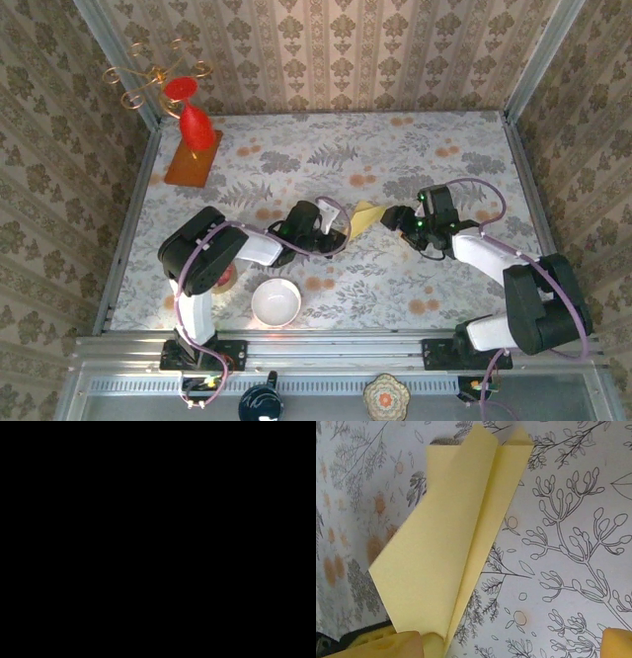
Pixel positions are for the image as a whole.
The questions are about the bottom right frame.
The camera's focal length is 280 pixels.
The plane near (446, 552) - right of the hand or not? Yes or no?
no

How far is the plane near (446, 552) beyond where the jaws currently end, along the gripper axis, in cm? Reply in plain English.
6.9 cm.

